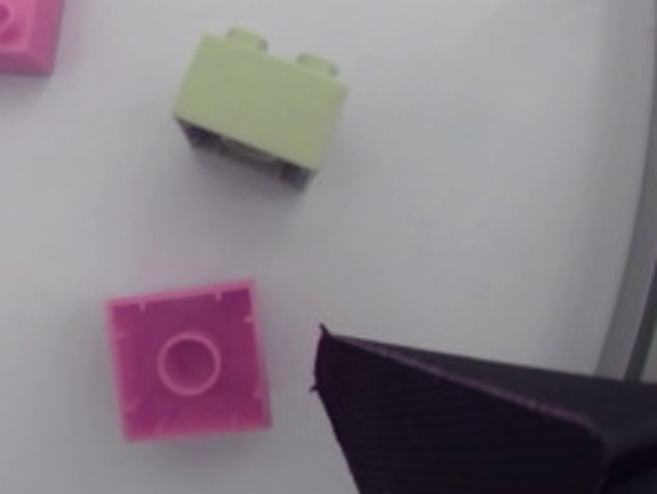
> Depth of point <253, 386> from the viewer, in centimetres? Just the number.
12.5
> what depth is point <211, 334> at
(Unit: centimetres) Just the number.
12.5
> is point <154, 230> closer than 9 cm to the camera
no
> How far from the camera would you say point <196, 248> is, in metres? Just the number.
0.141
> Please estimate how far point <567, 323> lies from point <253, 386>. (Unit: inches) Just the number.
3.4
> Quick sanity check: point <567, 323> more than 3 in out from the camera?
yes
